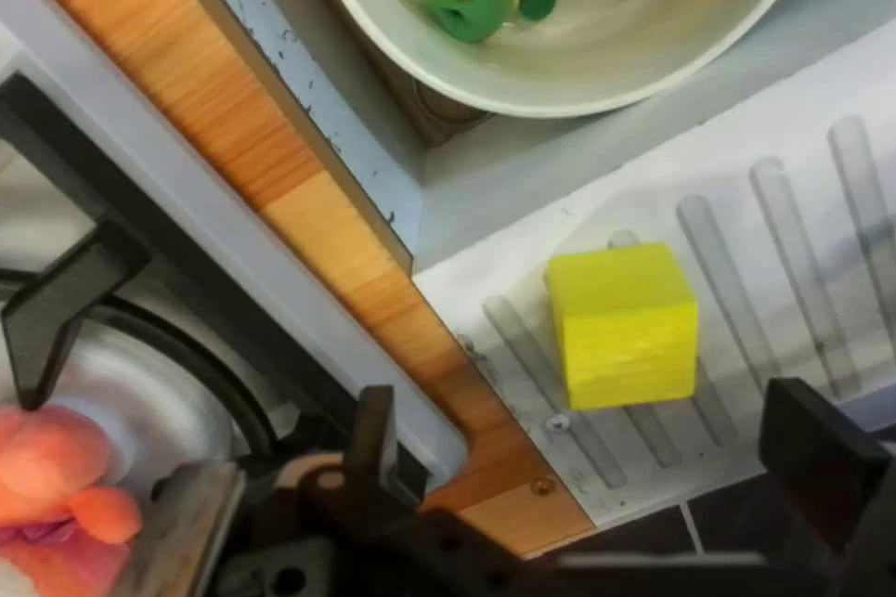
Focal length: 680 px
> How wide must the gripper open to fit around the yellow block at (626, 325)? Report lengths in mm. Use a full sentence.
For the yellow block at (626, 325), the width is 31 mm.
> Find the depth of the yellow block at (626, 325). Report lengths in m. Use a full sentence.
Seen from the camera, the yellow block at (626, 325) lies at a depth of 0.149 m.
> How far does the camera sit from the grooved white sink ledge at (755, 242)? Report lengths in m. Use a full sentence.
In this image, the depth of the grooved white sink ledge at (755, 242) is roughly 0.170 m.
